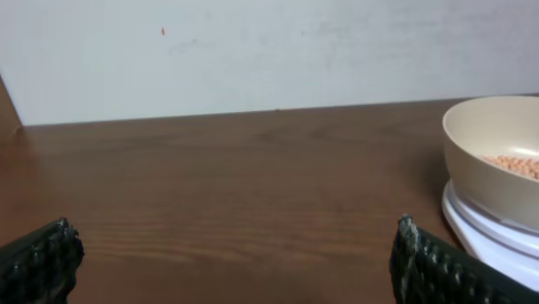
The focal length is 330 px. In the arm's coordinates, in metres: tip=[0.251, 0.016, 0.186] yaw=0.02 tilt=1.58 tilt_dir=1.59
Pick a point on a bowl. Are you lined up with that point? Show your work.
Bowl: at (507, 176)
Going straight down, the gripper lands: below the image
Gap right in the image ≈ 0.196 m
Gap up in the image ≈ 0.139 m
Image right, in the arm's axes = (cos(yaw), sin(yaw)) = (cos(0.02), sin(0.02)) = (1.000, 0.020)
Image up, in the arm's axes = (-sin(yaw), cos(yaw)) = (-0.020, 1.000)
Move = gap right · image right + gap up · image up = 0.196 · (1.000, 0.020) + 0.139 · (-0.020, 1.000) = (0.193, 0.143) m
Goal = tip + move = (0.251, 0.016) + (0.193, 0.143) = (0.444, 0.159) m
Distance to move = √(0.193² + 0.143²) = 0.240 m
Lined up (within 0.02 m)? 0.240 ≥ 0.02, so no
